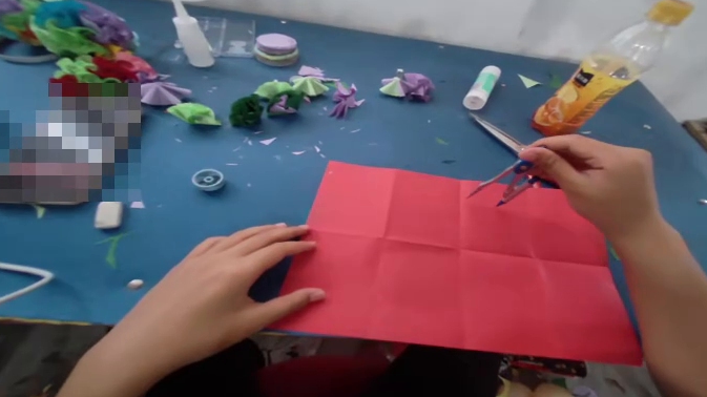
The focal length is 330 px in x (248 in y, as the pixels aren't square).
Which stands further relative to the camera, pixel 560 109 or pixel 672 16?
pixel 560 109

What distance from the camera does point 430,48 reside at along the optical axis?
1.756 feet

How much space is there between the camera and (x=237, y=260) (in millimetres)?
242

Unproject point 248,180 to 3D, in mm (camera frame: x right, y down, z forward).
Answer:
(-103, -25, 344)

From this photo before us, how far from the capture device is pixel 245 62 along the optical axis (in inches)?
18.21

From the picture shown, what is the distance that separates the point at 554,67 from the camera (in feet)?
1.74

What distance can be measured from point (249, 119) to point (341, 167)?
123 mm

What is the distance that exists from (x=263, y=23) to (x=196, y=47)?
0.16m

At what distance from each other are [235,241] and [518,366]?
44.10 inches

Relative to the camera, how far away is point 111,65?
1.266 ft

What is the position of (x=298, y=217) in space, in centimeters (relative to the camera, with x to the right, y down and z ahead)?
(-5.0, 2.3, 32.1)

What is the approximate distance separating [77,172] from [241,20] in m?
0.39

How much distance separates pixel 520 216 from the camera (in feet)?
1.09

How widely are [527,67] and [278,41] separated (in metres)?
0.41

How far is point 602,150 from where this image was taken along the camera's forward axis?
0.21m

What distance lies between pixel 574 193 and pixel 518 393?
97.6cm

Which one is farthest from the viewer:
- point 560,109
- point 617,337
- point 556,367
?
point 556,367

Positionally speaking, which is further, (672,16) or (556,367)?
(556,367)

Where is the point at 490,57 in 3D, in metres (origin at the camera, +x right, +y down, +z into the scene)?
(0.236, -0.319, 0.526)

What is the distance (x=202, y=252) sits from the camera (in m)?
0.26

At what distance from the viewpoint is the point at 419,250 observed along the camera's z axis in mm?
308

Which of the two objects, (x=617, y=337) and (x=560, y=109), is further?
(x=560, y=109)

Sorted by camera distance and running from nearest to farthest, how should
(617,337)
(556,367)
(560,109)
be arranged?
1. (617,337)
2. (560,109)
3. (556,367)
